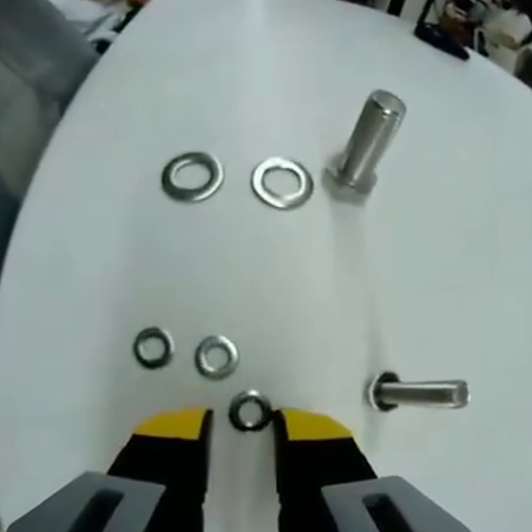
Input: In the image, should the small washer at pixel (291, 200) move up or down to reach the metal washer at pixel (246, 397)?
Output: down
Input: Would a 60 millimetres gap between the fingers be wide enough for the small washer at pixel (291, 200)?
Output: Yes
